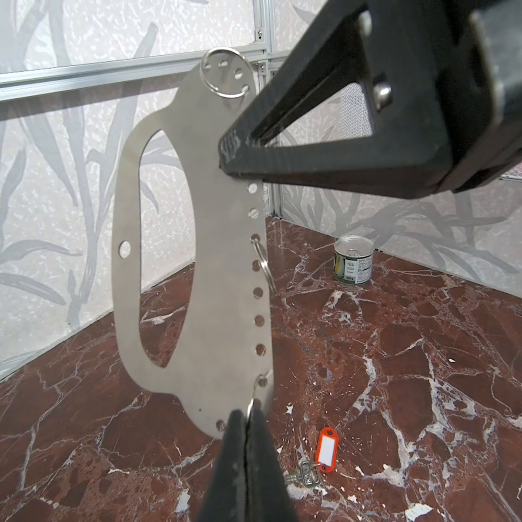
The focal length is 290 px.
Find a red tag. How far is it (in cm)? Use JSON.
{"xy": [329, 437], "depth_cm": 35.5}
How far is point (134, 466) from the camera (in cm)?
35.7
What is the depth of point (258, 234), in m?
0.12
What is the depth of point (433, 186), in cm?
9.1
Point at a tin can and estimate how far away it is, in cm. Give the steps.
Pixel: (352, 247)
Endpoints: (352, 284), (354, 235)
Span in pixels = √((354 - 352)² + (284 - 235)²) = 49 px
True span ≈ 9.2 cm
Depth = focal length · true span / span in pixels = 290 · 9.2 / 49 = 54.4 cm
